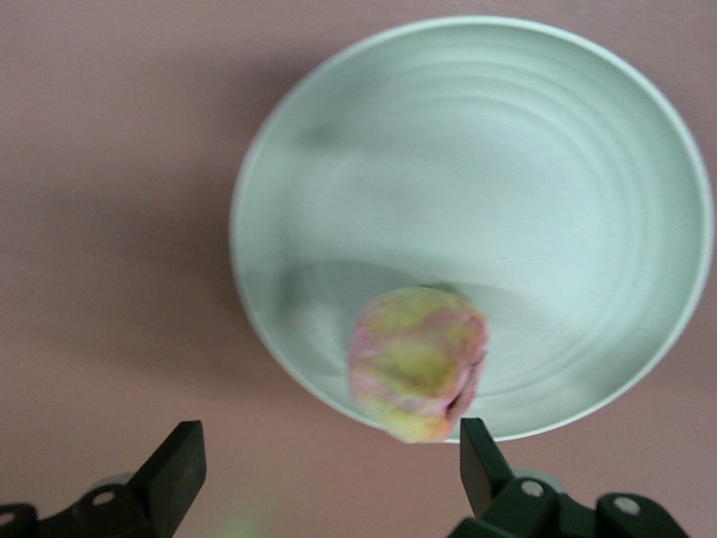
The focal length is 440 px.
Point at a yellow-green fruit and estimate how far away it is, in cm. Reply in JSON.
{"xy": [417, 361], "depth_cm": 18.9}
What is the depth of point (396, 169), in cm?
21.8
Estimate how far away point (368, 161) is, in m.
0.22
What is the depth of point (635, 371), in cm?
22.2
